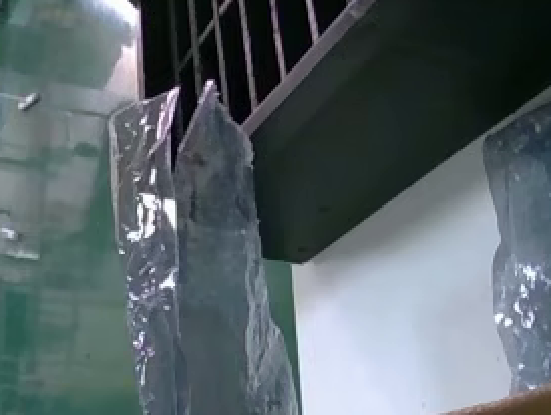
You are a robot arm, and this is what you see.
Operator: Depth of the surface at 316,331 from the viewer?
Robot: 0.655 m
Operator: Depth of the surface at 481,351 from the viewer?
Robot: 0.505 m
Operator: Depth of the surface at 473,204 from the viewer?
Robot: 0.534 m
Operator: Depth of the surface at 473,379 from the viewer?
Robot: 0.507 m
Operator: Depth of the surface at 11,125 from the viewer?
Robot: 5.493 m
Operator: Depth of the surface at 395,188 from the viewer?
Robot: 0.596 m
Operator: The surface at 322,327: less than 0.38 m from camera? Write 1 for yes and 0 for no.
Robot: 0
